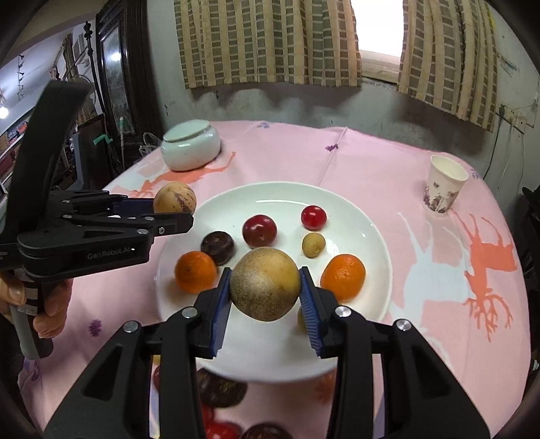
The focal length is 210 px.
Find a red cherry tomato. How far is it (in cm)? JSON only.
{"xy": [314, 217], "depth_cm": 25.2}
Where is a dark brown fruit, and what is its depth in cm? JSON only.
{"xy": [218, 244], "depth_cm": 23.4}
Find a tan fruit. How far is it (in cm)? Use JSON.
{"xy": [265, 279], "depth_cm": 10.1}
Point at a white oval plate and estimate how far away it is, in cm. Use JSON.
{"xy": [257, 351], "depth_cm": 16.4}
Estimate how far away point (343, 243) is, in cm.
24.1
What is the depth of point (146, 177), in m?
0.42
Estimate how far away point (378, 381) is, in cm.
12.8
